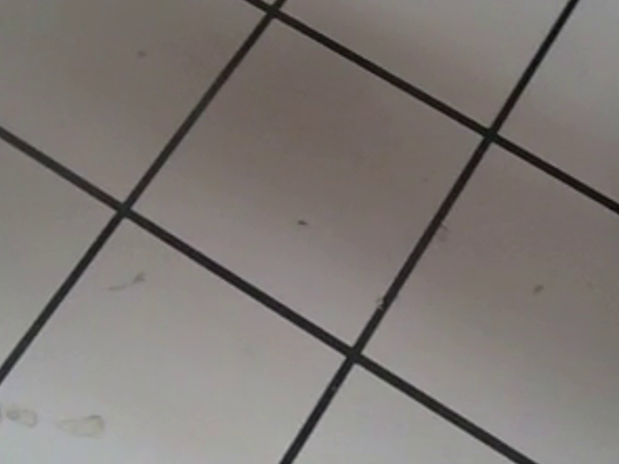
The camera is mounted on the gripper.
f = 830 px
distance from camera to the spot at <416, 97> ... 0.322 meters
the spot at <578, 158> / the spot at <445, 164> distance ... 0.051 meters
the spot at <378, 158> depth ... 0.314 meters
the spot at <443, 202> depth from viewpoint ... 0.309 meters
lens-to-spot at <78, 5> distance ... 0.333 meters
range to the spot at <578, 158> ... 0.315 meters
